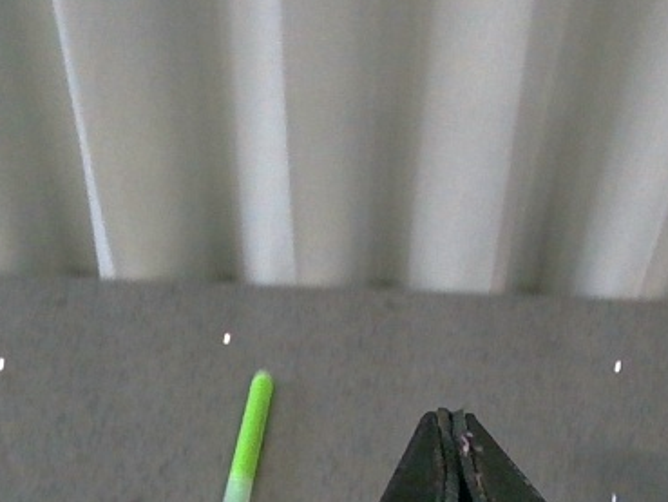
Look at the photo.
Depth check: is the spot at (71, 236) in front of the spot at (33, 383) from the camera's point of view? Yes or no? Answer: No
Need depth of the spot at (386, 194) from the camera. [millimeters] No need to be exact. Number only. Answer: 626
Depth of the spot at (632, 243) from the viewer? [millimeters] No need to be exact. Number only. Answer: 610
Which is closest to the camera between the spot at (283, 501) and the spot at (283, 127)? Answer: spot at (283, 501)
depth from camera for the spot at (440, 301)
[millimeters] No need to be exact. Number only. Answer: 633
